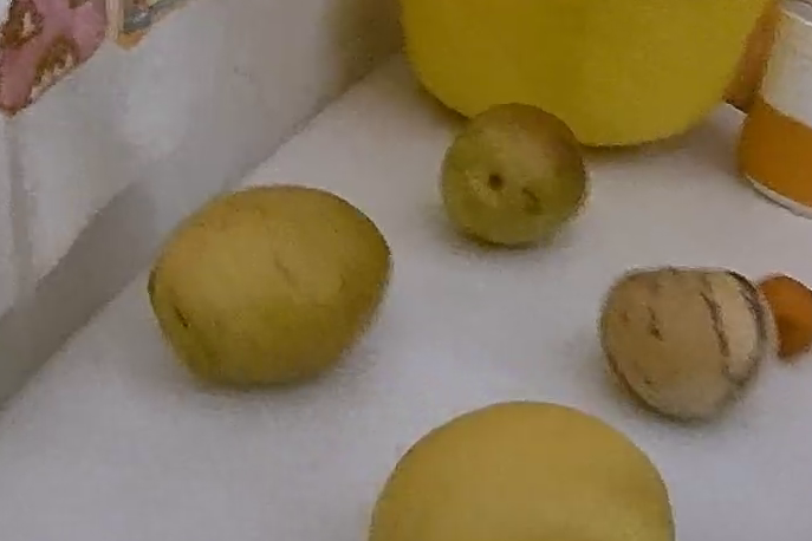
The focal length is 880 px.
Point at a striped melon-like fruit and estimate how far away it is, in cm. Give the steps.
Location: (682, 337)
Endpoints: (602, 344), (773, 344)
Span in pixels = 773 - 602 = 171 px
Actual span ≈ 4.9 cm
Distance = focal length * actual span / span in pixels = 880 * 4.9 / 171 = 25.2 cm
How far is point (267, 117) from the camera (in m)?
0.342
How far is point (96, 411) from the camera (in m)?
0.211
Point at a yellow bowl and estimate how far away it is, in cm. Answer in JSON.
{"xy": [629, 65], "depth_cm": 35.4}
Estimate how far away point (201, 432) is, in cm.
21.4
